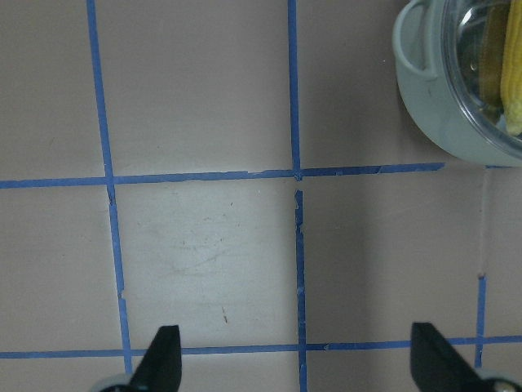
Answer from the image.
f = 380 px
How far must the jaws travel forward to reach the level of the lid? around 10.6 inches
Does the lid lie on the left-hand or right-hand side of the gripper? right
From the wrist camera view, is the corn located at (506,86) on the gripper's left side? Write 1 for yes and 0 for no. 0
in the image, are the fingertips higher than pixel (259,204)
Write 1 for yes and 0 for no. 0
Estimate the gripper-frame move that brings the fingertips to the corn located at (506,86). right: 9.3 inches, then up: 5.7 inches, then forward: 9.7 inches
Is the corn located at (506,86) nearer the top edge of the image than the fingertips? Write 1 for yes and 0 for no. 1
